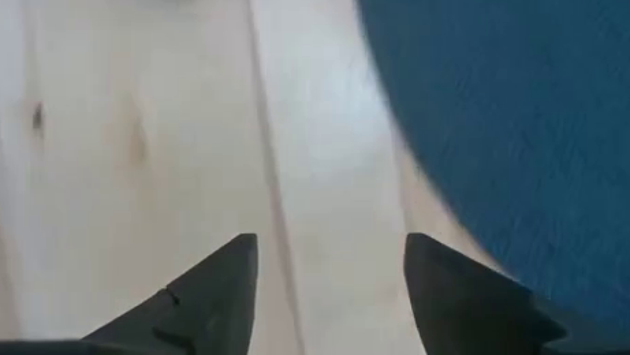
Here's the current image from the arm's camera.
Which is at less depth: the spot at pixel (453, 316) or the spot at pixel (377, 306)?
The spot at pixel (453, 316).

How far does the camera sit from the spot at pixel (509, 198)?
17.5 cm.

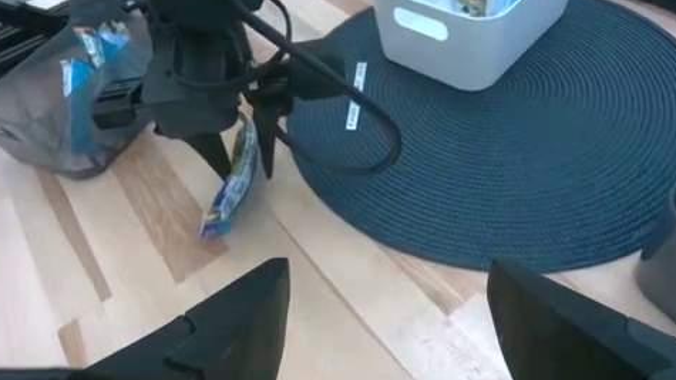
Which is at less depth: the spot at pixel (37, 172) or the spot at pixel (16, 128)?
The spot at pixel (16, 128).

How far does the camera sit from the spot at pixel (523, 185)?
36.0 cm.

